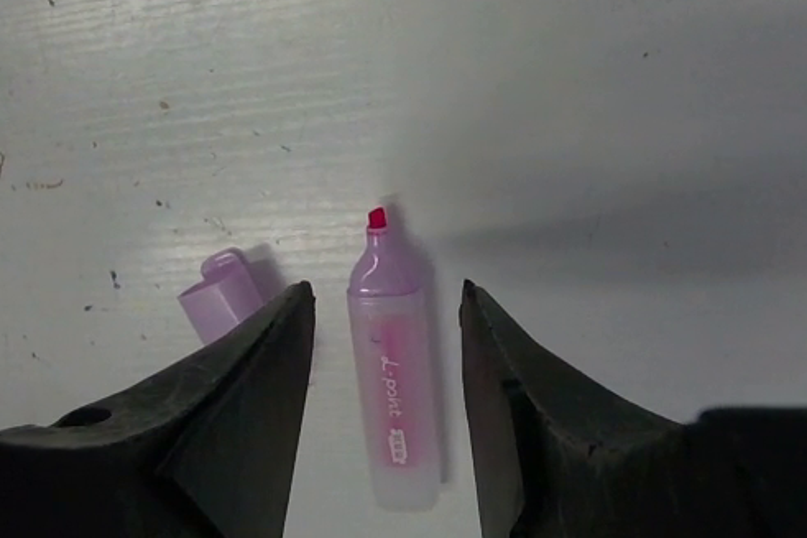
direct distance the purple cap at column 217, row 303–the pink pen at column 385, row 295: 5.2 cm
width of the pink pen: 2.4 cm
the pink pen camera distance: 20.4 cm
